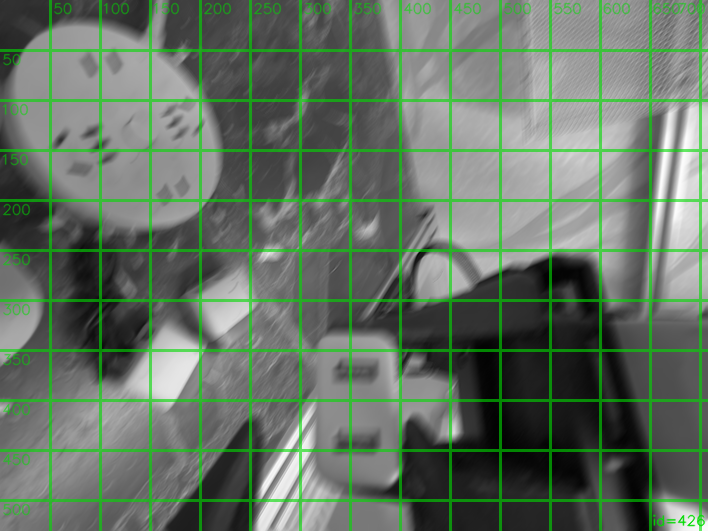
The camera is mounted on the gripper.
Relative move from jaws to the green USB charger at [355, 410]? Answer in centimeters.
0.7 cm to the right, 1.3 cm up, 0.1 cm back
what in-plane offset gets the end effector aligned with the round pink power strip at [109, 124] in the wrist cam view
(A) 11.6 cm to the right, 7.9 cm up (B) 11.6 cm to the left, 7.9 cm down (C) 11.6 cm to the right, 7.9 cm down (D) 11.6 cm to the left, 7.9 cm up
D
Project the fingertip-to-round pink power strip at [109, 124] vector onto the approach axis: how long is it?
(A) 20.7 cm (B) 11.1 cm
B
